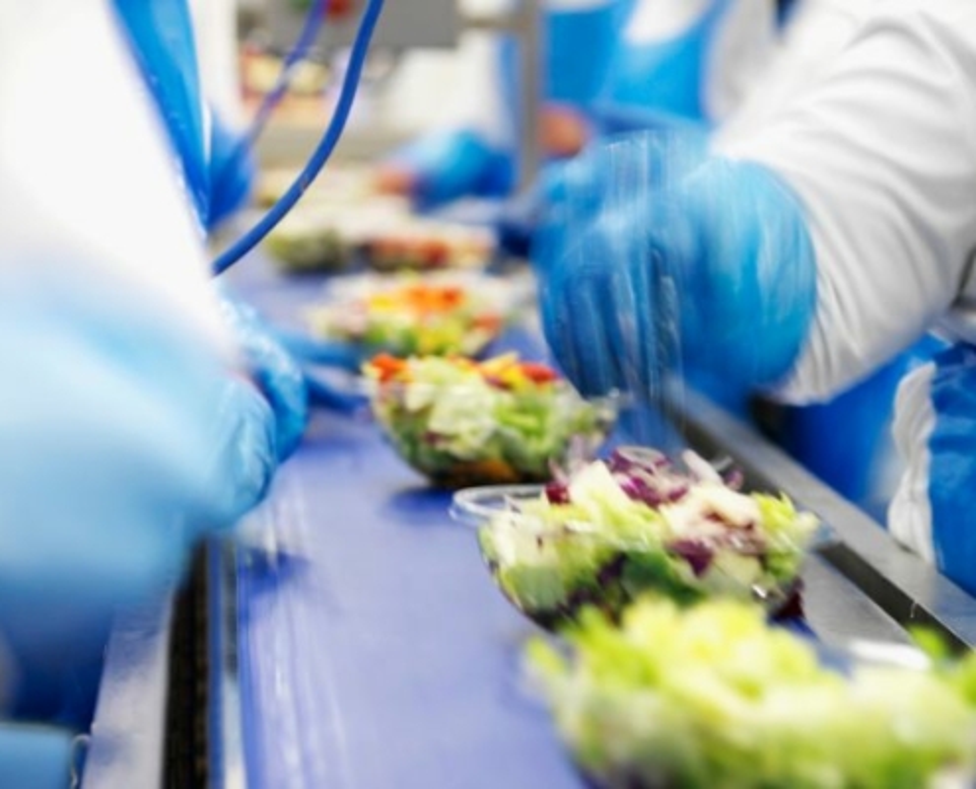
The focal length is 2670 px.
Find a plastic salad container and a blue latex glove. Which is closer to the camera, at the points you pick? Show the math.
Plastic salad container: pixel (635, 539), depth ≈ 119.9 cm
Blue latex glove: pixel (675, 271), depth ≈ 139.5 cm
Comparison: 119.9 < 139.5
Closer to the camera: plastic salad container
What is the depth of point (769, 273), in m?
1.395
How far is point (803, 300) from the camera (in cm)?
140.6
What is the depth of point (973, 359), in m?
1.434
